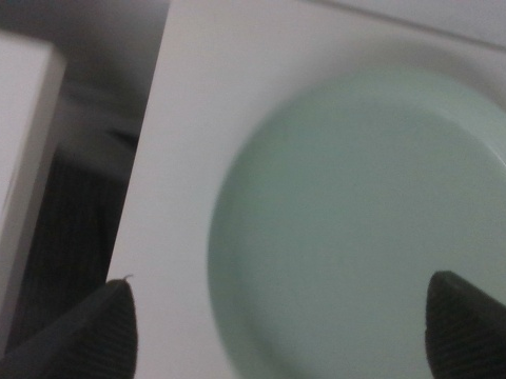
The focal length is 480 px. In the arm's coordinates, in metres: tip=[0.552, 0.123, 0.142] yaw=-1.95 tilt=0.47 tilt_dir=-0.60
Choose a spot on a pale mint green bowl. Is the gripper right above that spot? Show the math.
Pale mint green bowl: pixel (389, 187)
Going straight down, the gripper lands at: (250, 265)
Offset right in the image ≈ 0.079 m
Offset up in the image ≈ 0.038 m
Image right, in the arm's axes = (cos(yaw), sin(yaw)) = (cos(-1.95), sin(-1.95)) = (-0.370, -0.929)
Image up, in the arm's axes = (-sin(yaw), cos(yaw)) = (0.929, -0.370)
Move = offset right · image right + offset up · image up = 0.079 · (-0.370, -0.929) + 0.038 · (0.929, -0.370) = (0.006, -0.087) m
Target = tip + move = (0.552, 0.123) + (0.006, -0.087) = (0.558, 0.036) m
Length of the move = √(0.006² + (-0.087)²) = 0.087 m
Lined up (within 0.02 m)? 0.087 ≥ 0.02, so no
